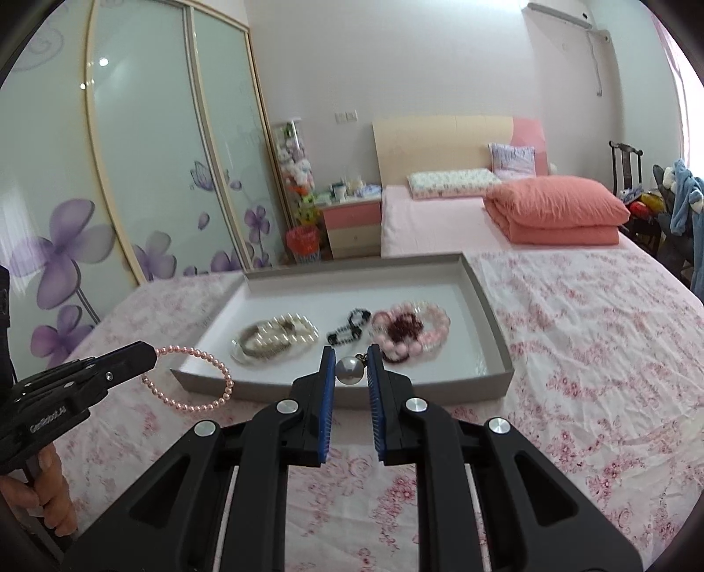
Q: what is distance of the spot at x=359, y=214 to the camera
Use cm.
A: 197.4 cm, roughly.
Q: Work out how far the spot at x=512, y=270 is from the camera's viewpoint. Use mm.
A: I'd estimate 339 mm.
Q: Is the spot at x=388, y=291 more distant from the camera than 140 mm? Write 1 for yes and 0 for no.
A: 1
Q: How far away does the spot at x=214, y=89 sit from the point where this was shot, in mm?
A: I'd estimate 1252 mm.
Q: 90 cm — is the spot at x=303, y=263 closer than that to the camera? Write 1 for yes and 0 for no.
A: 0
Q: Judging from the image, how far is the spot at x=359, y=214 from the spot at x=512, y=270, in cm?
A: I'd say 171.9 cm.
